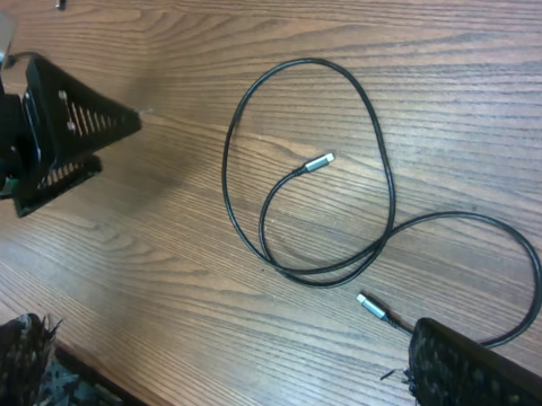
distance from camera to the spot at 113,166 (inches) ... 18.3
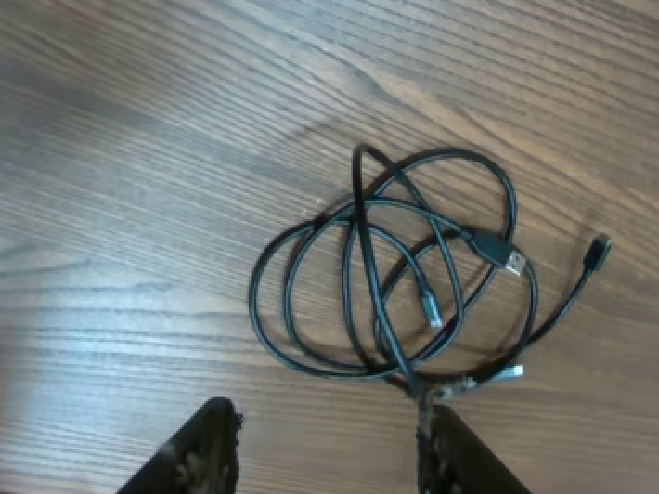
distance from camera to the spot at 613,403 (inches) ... 20.0
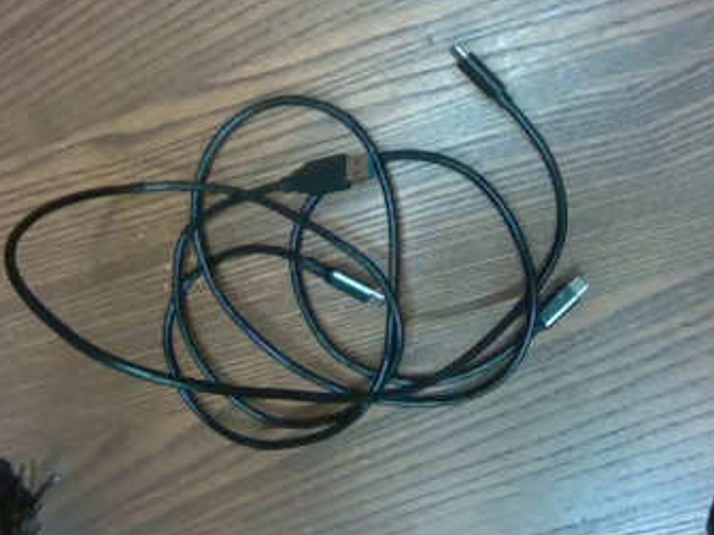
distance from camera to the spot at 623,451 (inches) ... 13.4
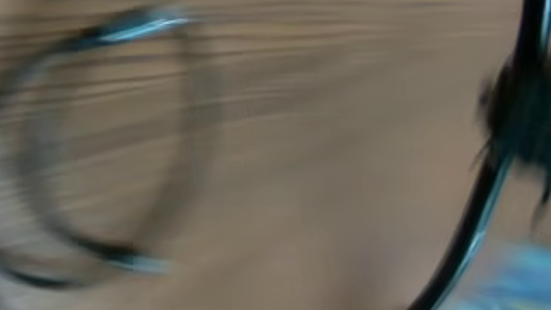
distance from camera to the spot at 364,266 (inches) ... 20.5
